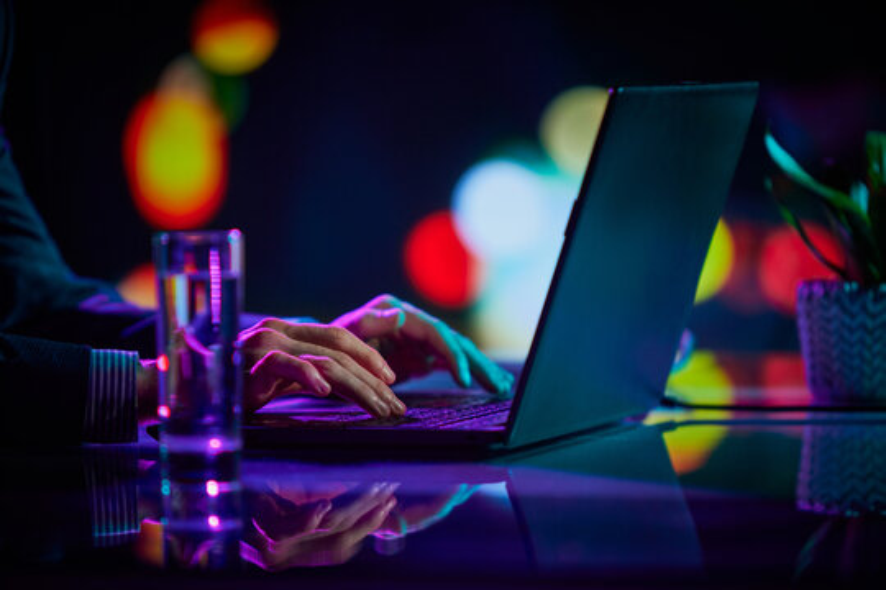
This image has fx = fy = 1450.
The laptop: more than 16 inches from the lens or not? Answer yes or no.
Yes.
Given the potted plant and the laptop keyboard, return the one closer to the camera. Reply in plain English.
The closer one is the laptop keyboard.
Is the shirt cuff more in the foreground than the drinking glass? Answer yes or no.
No.
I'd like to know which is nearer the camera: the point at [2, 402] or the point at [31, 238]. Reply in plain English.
I'd say the point at [2, 402].
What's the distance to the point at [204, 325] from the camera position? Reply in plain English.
34.7 inches from the camera.
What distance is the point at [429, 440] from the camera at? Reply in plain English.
38.5 inches or so.
